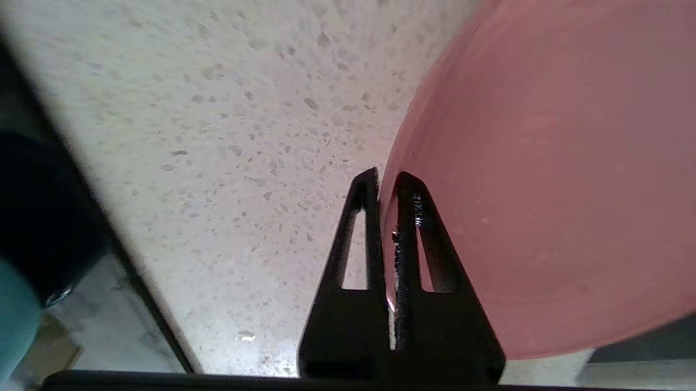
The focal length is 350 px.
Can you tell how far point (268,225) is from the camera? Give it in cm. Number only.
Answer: 17.6
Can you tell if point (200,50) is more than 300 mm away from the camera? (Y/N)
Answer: N
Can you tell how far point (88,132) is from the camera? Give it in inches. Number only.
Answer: 5.7
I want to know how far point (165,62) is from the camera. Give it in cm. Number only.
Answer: 13.1
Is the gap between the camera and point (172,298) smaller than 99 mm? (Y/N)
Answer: N
